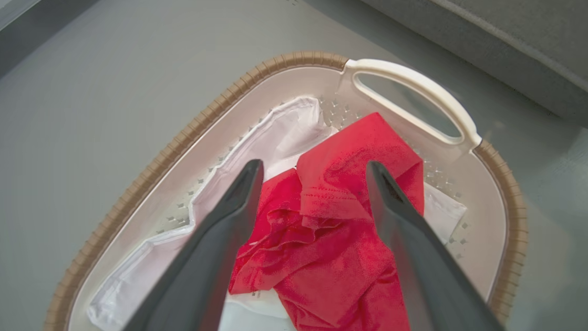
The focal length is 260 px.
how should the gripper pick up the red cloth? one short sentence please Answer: pinch a raised fold and lift slowly so nothing else gets dragged along.
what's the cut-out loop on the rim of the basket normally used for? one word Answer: carrying
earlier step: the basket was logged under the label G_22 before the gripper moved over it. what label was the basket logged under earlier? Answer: it was G_22
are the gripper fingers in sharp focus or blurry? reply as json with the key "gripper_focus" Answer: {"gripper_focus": "blurry"}
What's the range from the camera to the handle at pixel x=414, y=82 (inches)? A rough figure will do. Just the number. Answer: 7
